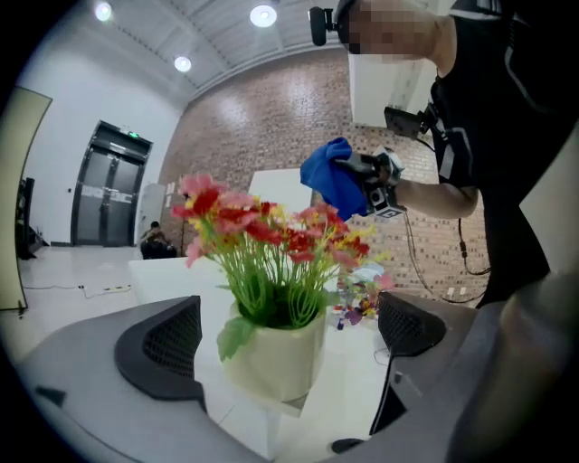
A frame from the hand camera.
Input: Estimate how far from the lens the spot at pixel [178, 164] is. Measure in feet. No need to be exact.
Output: 9 feet
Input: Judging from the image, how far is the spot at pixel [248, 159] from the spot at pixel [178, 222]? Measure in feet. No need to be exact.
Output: 7 feet
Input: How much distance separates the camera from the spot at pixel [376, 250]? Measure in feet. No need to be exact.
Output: 5 feet
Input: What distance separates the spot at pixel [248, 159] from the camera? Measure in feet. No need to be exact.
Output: 7 feet
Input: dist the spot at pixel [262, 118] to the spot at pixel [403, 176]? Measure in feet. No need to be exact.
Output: 8 feet
